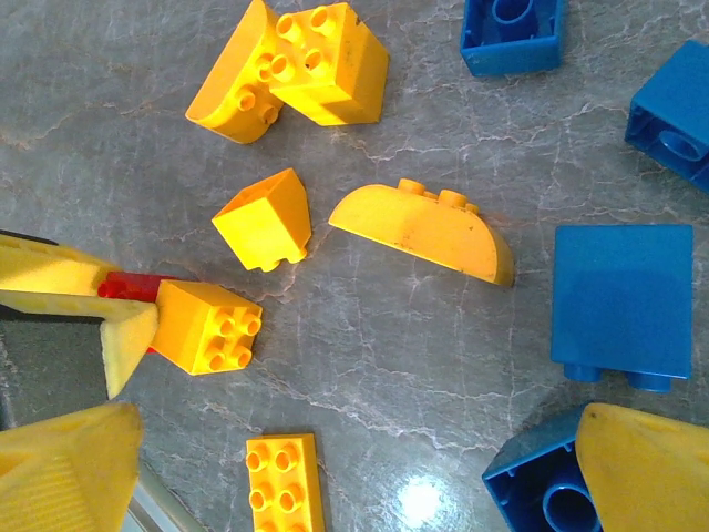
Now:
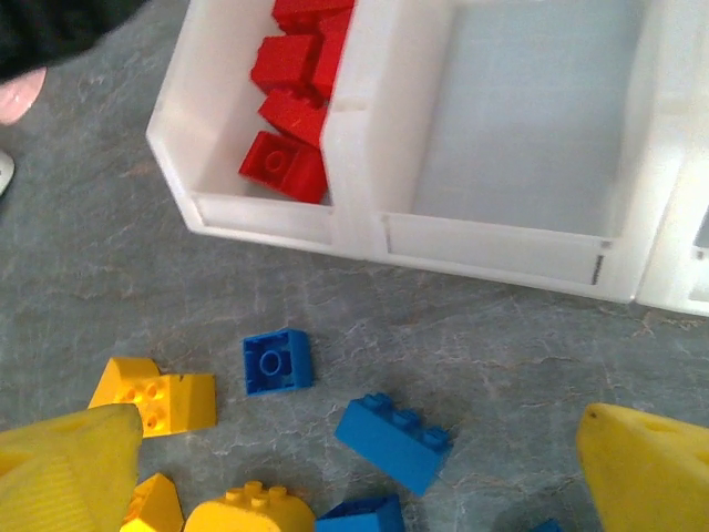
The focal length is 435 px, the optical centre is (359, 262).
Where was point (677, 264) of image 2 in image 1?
out of view
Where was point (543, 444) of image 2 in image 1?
out of view
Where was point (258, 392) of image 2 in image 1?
[479, 49]
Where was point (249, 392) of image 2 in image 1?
[465, 47]
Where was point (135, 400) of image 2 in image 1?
[290, 35]
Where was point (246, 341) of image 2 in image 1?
out of view
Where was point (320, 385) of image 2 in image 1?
[569, 73]
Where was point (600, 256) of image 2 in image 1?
out of view
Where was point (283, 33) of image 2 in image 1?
out of view
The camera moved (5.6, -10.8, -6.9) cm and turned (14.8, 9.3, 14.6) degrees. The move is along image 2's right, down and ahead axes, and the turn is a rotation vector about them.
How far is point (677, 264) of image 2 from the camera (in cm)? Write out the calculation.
In image 1: out of view, so can't triangulate
Estimated depth ≈ 15.9 cm
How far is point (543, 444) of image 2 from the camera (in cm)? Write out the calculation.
In image 1: out of view, so can't triangulate
Estimated depth ≈ 19.8 cm
